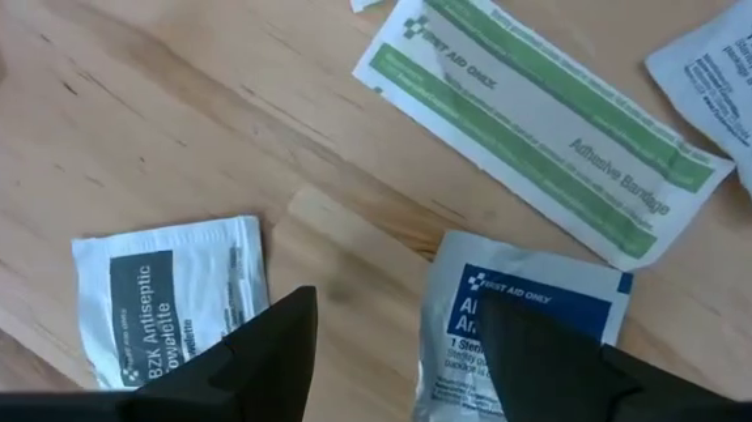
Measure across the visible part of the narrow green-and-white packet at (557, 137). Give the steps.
True size ~ 8.8 cm
Edges: (386, 22), (687, 224)
Size in the image = sqrt((687 - 386)**2 + (224 - 22)**2) = 362 px
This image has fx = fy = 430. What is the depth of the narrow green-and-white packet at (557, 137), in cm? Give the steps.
Distance from the camera = focal length * true size / size in the image = 430 * 8.8 / 362 = 10.5 cm
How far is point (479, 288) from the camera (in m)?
0.106
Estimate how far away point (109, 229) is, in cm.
11.8
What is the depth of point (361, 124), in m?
0.109
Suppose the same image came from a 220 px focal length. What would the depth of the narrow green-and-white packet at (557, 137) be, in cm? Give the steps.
Distance from the camera = focal length * true size / size in the image = 220 * 8.8 / 362 = 5.3 cm
